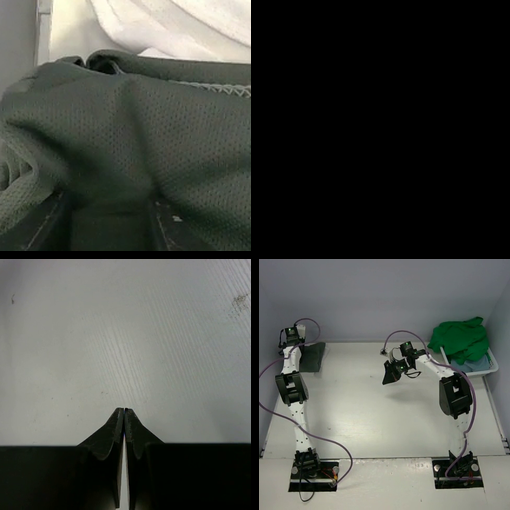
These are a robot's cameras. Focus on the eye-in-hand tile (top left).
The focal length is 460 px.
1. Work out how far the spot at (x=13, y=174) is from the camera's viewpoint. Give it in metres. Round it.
0.15 metres
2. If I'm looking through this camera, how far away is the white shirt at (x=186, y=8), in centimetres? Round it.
17 centimetres
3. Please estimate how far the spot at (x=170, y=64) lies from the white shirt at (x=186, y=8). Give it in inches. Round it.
1 inch
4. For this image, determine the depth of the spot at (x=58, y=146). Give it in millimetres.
137 millimetres
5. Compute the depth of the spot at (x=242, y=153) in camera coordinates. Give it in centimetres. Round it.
13 centimetres
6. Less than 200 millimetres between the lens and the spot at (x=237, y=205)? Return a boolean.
true
